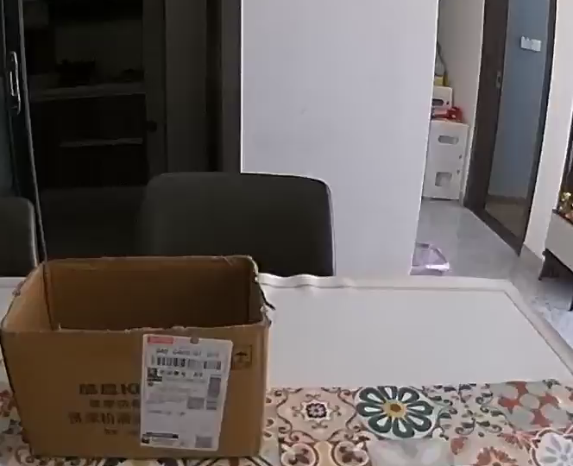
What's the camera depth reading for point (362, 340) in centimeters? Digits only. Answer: 71.8
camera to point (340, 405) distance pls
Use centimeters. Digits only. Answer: 58.5
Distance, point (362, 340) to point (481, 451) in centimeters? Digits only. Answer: 24.4
